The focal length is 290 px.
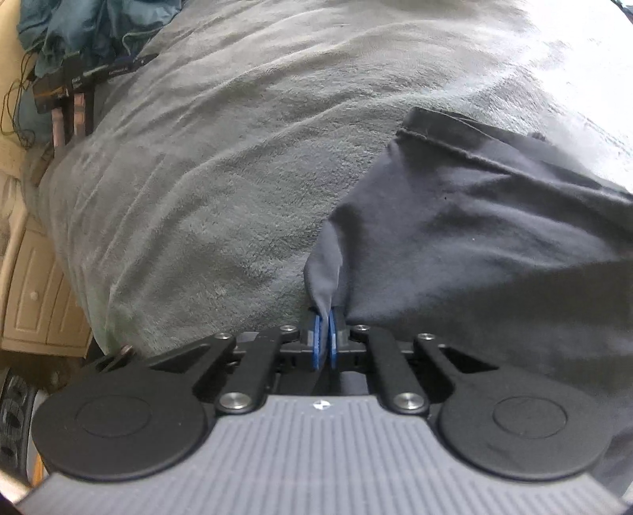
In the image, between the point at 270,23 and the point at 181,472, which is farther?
the point at 270,23

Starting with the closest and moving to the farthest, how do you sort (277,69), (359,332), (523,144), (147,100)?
(359,332) → (523,144) → (277,69) → (147,100)

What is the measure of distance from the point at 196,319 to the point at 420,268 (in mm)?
156

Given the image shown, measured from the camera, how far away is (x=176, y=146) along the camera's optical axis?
0.840 ft

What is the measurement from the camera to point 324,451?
46mm

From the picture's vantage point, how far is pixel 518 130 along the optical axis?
0.148 meters

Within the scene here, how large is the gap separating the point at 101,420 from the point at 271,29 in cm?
37.8

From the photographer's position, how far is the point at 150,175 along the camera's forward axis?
25.8 centimetres

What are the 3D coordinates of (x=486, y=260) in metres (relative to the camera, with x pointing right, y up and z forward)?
(0.079, -0.005, 0.126)

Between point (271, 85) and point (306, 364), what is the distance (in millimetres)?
239

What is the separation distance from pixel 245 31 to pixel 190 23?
18.2 centimetres

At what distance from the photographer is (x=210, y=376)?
0.072m

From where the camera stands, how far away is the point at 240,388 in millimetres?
63

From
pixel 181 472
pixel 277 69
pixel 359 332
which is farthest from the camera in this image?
pixel 277 69

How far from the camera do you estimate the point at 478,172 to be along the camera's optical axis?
0.142m

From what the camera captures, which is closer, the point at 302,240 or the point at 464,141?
the point at 464,141

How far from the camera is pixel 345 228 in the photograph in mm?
155

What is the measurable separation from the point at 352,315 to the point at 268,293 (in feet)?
0.212

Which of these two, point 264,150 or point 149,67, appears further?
point 149,67

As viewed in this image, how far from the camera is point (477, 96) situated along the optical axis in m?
0.170

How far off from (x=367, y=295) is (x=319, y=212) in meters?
0.067

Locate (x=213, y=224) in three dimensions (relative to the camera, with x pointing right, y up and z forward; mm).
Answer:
(-81, 19, 213)

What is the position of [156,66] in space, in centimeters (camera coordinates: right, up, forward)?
(-25.5, 28.4, 33.9)
